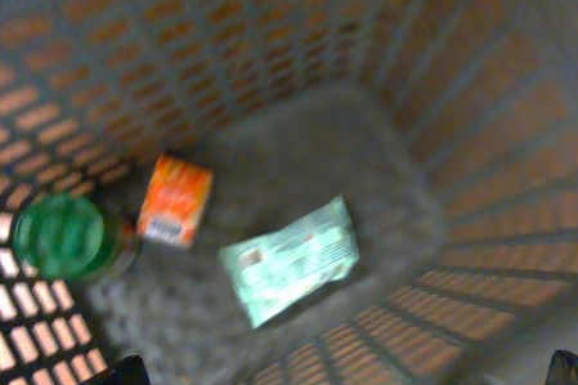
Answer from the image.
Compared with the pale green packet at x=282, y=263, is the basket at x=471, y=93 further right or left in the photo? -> Right.
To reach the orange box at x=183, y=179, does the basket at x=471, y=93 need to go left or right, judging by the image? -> Left.
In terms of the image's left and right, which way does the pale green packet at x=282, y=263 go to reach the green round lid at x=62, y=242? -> Left.
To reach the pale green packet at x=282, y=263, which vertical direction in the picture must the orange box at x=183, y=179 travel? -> Down.
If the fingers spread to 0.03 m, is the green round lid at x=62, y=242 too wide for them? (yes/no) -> Yes.
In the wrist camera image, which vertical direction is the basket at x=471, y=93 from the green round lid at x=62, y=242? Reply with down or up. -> Up.
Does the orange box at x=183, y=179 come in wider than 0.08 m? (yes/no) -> No.
